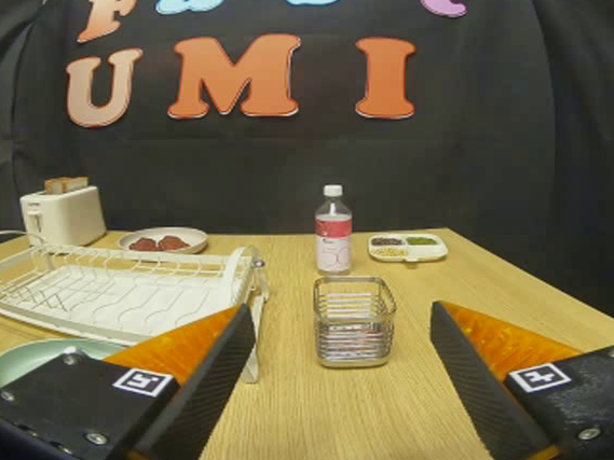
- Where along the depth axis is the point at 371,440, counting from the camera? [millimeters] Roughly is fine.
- 232 mm
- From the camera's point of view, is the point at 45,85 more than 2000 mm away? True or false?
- false
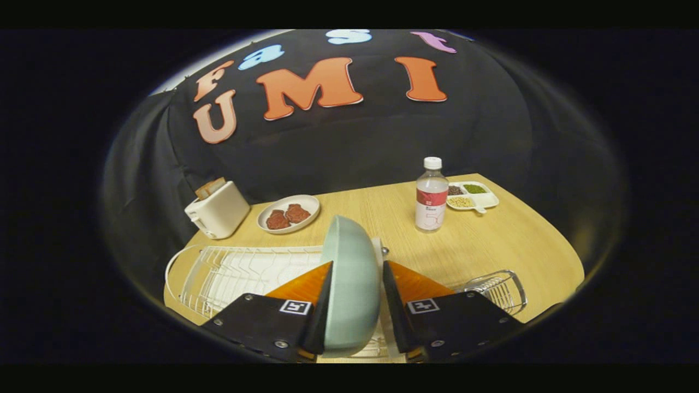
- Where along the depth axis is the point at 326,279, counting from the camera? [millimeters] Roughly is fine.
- 111 mm
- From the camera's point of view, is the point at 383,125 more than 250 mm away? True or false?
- true
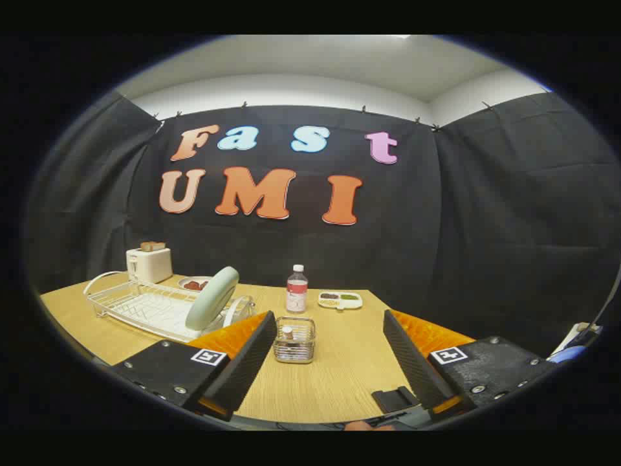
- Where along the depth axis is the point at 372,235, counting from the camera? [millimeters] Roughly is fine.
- 907 mm
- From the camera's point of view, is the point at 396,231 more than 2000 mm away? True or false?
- false
